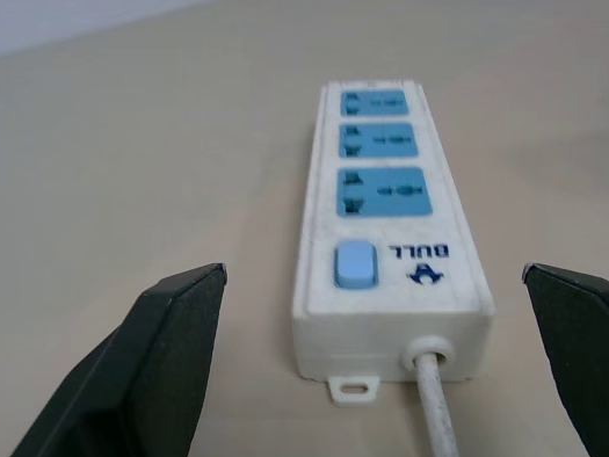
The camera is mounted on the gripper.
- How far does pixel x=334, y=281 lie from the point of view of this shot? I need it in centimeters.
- 12.9cm
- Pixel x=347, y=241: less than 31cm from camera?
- yes
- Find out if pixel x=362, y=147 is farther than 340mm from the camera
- no
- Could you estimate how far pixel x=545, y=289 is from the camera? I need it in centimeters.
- 9.2cm
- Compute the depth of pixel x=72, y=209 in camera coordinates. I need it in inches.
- 9.3in
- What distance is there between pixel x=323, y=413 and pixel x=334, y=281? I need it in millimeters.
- 41mm
